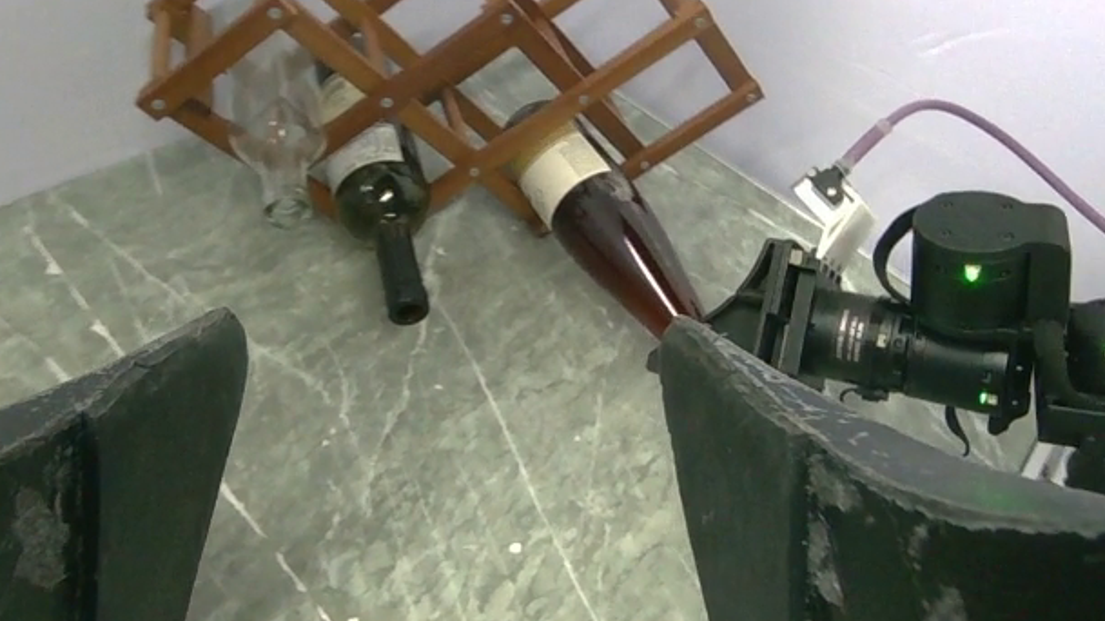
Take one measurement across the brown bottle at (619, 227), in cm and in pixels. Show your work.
Physical span ≈ 6.9 cm
Endpoints: (578, 262), (647, 205)
Span in pixels = √((647 - 578)² + (262 - 205)²) = 89 px
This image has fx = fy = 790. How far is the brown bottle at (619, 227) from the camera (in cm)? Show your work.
Distance from the camera = focal length · physical span / span in pixels = 790 · 6.9 / 89 = 61.2 cm
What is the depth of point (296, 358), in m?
0.581
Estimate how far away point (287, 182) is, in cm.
51.8
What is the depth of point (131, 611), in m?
0.101
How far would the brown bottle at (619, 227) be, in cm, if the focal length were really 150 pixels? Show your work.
Distance from the camera = focal length · physical span / span in pixels = 150 · 6.9 / 89 = 11.6 cm
